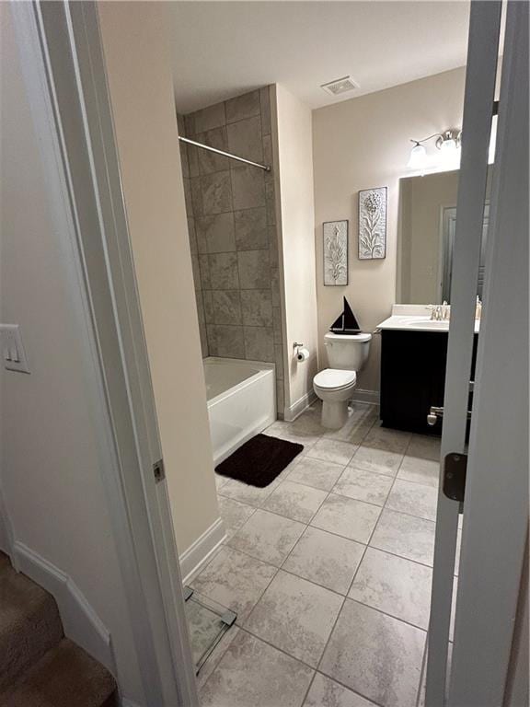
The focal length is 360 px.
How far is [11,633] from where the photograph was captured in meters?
1.10

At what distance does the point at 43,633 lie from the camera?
117 centimetres

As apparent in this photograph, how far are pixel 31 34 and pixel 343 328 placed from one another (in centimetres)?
272

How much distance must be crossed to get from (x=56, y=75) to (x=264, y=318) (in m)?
2.37

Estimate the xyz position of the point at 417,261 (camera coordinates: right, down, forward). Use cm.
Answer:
(119, -72, 279)

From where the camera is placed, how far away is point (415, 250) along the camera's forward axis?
2781 mm

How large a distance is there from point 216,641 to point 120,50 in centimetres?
204

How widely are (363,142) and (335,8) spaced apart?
1.13m

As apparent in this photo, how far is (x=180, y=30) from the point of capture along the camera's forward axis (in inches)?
71.6

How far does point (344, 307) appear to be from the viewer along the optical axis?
310 centimetres

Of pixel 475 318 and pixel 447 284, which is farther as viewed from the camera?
pixel 447 284

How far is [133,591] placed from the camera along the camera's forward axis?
2.93ft

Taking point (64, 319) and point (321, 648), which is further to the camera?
point (321, 648)

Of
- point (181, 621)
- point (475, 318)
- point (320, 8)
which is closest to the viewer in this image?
point (475, 318)

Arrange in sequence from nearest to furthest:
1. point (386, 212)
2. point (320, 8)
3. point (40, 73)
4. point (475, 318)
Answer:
point (475, 318) → point (40, 73) → point (320, 8) → point (386, 212)

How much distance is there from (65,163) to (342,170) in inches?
107

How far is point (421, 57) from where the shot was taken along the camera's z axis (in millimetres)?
2213

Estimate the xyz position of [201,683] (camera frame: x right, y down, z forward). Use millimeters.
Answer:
(-213, 1099, 1189)

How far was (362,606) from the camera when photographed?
142 centimetres

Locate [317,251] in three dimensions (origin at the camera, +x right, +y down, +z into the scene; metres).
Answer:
(0.47, -0.90, 3.15)

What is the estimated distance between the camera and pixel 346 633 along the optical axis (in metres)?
1.32

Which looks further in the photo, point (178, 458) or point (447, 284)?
point (447, 284)

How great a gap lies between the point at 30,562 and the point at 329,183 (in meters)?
3.07
